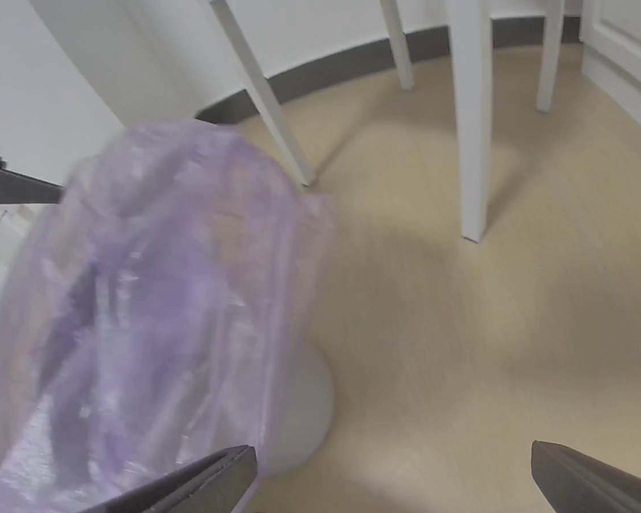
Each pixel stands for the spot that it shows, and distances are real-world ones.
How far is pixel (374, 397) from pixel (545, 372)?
19.3 cm
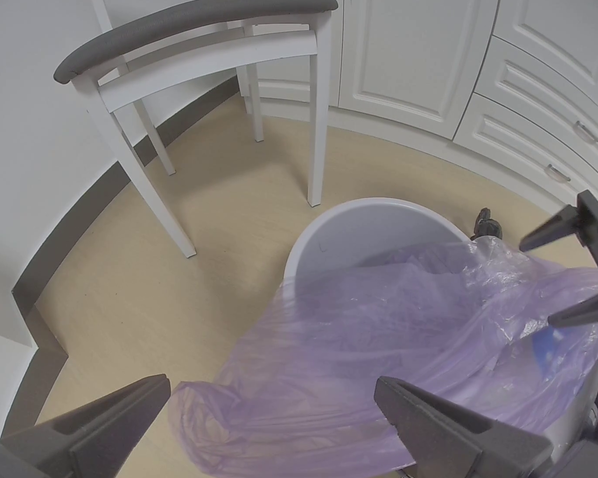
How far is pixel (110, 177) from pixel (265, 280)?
66.0 cm
